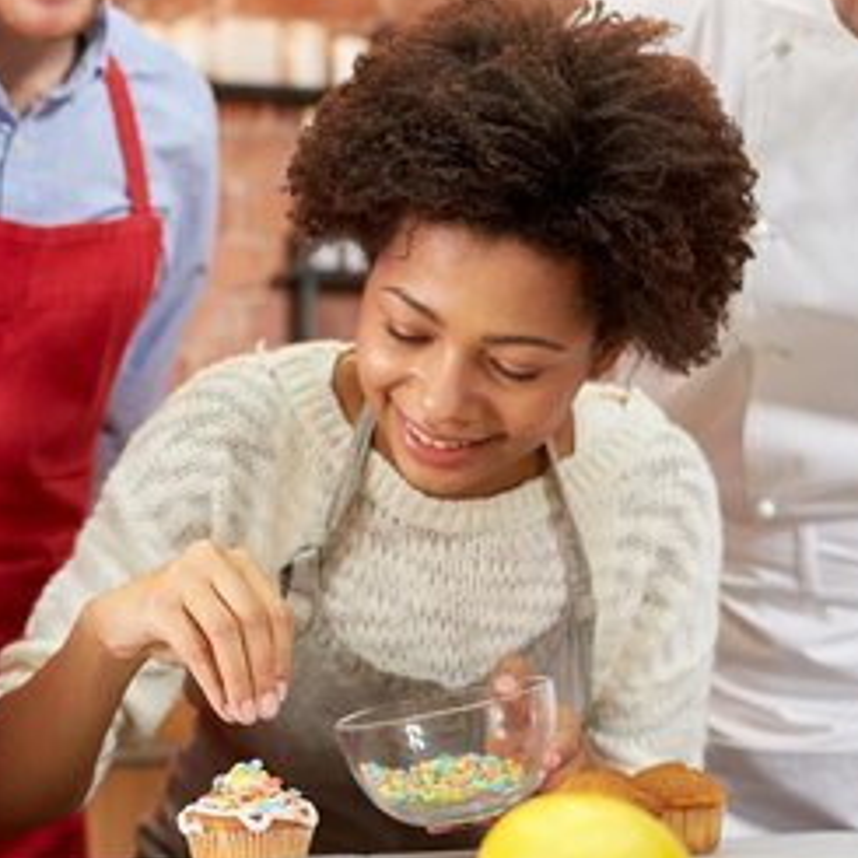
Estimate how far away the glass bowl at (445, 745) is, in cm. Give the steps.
Endpoints: (349, 771), (557, 721)
Physical size ≈ 13.8 cm
Apparent size = √((557 − 349)² + (771 − 721)²) = 214 px
Focal length ≈ 2550 px
Depth = focal length × physical size / apparent size = 2550 × 13.8 / 214 = 164.4 cm
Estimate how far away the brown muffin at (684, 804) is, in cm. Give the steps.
Endpoints: (641, 771), (715, 852)
Physical size ≈ 7.7 cm
Apparent size = √((715 − 641)² + (852 − 771)²) = 110 px
Depth = focal length × physical size / apparent size = 2550 × 7.7 / 110 = 178.5 cm
